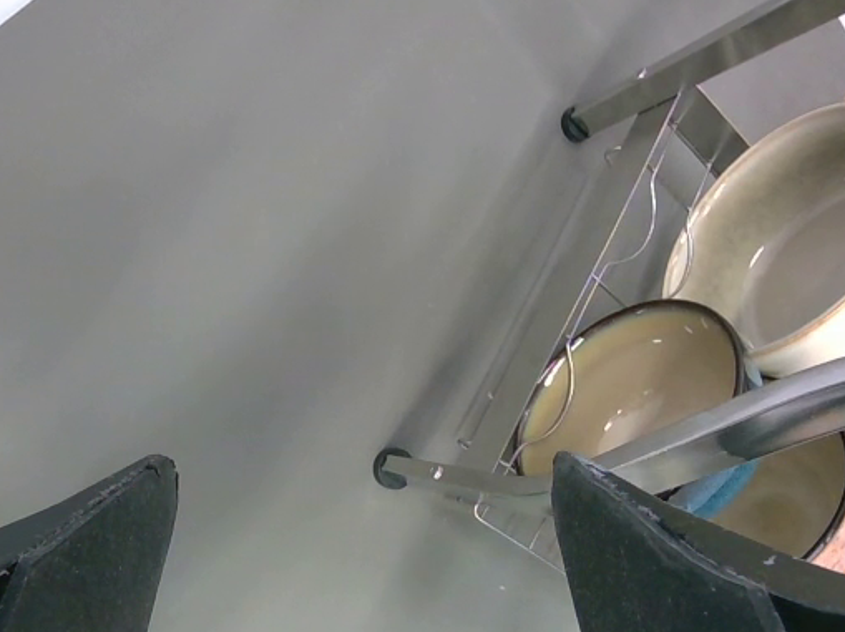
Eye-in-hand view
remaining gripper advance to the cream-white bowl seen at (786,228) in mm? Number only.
228
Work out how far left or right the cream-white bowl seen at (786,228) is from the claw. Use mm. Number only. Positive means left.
-243
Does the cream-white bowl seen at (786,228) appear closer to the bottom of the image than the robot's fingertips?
no
